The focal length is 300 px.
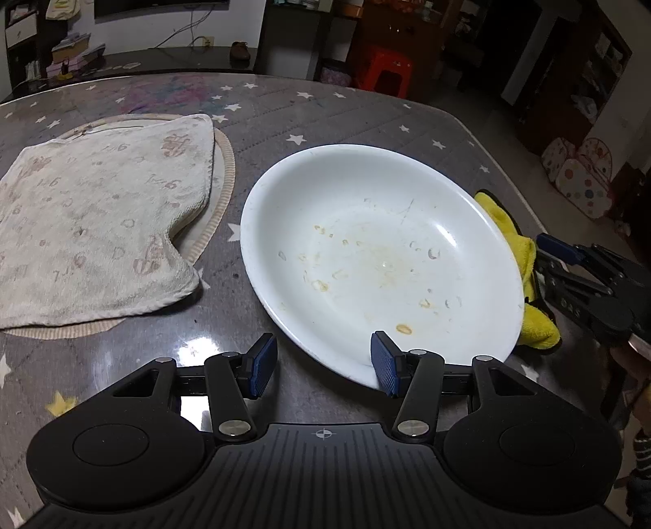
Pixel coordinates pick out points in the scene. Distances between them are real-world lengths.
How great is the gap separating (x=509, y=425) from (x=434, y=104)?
10.538 feet

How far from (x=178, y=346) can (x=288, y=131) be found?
0.280 metres

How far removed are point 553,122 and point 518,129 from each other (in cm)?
52.9

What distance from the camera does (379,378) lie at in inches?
4.88

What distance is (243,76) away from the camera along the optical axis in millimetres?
439

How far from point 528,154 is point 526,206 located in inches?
127.55

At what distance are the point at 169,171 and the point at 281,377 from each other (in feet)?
0.725

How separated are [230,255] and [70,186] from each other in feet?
0.665

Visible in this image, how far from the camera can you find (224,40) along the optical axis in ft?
5.276

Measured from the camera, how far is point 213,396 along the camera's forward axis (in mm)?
75

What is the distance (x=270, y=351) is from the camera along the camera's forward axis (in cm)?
12.8

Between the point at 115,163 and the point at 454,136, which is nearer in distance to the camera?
the point at 115,163

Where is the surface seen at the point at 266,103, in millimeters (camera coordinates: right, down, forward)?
(-81, -231, 380)

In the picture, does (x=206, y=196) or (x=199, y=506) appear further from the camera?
(x=206, y=196)

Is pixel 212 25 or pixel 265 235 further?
pixel 212 25

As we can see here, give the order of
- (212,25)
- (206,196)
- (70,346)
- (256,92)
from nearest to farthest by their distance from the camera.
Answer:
1. (70,346)
2. (206,196)
3. (256,92)
4. (212,25)

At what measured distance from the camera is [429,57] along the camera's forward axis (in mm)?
1870

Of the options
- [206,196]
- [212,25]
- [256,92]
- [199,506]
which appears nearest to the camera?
[199,506]

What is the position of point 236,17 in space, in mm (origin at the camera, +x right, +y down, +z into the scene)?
(-596, -1698, 1482)

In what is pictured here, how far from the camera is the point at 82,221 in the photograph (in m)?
0.203

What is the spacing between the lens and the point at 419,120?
472mm

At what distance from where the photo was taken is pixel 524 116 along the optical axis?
290.5cm

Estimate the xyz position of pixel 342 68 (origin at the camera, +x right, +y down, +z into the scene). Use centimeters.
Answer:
(12.5, -131.4, 169.9)
